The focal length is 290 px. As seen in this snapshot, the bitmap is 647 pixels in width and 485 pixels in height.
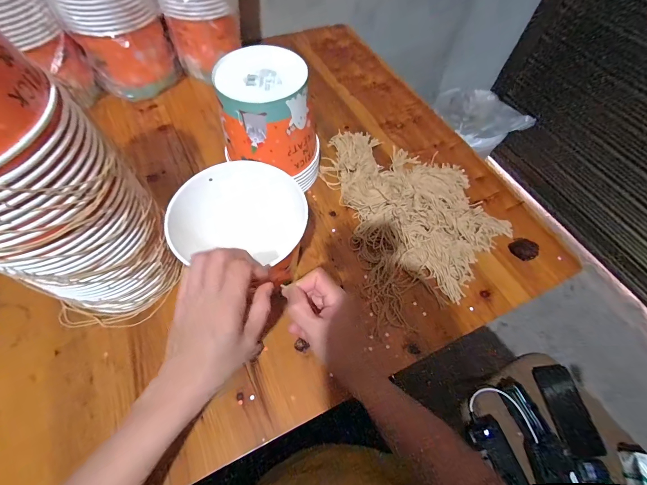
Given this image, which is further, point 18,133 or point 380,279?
point 380,279

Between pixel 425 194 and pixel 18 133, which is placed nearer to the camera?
pixel 18 133

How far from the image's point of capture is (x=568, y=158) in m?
1.147

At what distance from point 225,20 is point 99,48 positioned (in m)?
0.241

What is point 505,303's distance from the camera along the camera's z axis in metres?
0.440

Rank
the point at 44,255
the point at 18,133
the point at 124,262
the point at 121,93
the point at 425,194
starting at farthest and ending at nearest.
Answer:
the point at 121,93 > the point at 425,194 > the point at 124,262 > the point at 44,255 > the point at 18,133

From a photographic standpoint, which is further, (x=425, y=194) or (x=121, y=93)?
(x=121, y=93)

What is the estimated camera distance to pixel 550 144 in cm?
120.1

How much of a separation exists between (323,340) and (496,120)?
1.162m

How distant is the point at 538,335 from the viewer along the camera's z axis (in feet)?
3.633

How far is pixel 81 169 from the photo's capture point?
0.268m

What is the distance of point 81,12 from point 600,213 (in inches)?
65.58

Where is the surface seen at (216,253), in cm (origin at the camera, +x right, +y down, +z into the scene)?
(-9.6, 1.0, 26.1)

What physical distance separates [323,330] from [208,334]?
0.107 metres

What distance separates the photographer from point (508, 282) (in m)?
0.456

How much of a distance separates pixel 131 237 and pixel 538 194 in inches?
65.26

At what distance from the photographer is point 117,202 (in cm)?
31.3

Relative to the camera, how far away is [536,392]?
2.077 feet

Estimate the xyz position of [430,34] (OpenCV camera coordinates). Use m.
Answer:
(0.373, -0.729, 1.013)

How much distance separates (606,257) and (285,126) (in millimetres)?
1516

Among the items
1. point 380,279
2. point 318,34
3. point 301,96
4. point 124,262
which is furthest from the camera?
point 318,34

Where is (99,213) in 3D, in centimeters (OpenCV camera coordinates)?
(-22.7, -3.0, 29.4)

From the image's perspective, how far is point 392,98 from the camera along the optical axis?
663 mm
